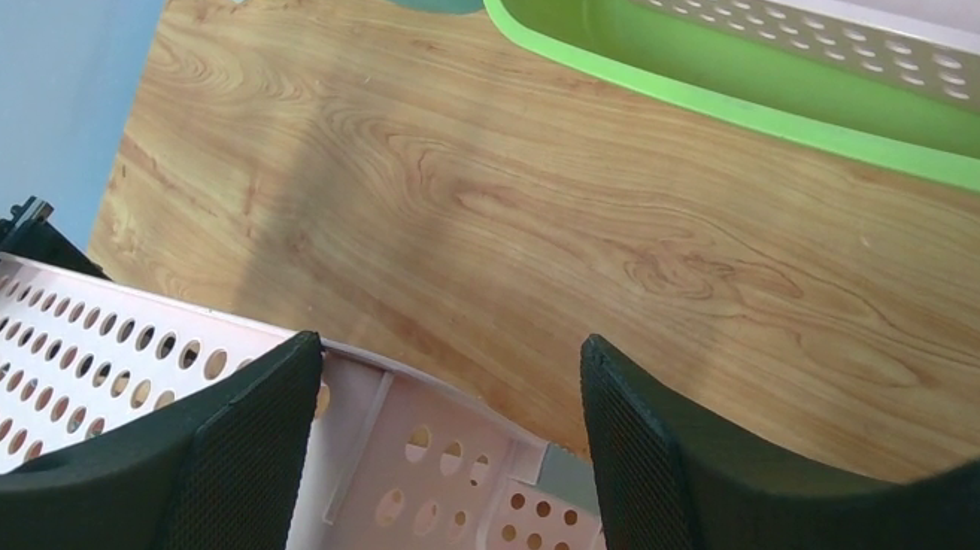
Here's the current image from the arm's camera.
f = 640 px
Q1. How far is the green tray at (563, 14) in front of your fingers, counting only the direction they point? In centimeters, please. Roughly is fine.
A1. 23 cm

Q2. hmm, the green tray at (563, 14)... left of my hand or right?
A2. right

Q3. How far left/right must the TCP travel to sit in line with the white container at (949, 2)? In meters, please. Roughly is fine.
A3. 0.19 m right

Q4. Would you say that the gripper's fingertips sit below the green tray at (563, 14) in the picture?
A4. yes

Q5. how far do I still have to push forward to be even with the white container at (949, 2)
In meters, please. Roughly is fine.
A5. 0.16 m

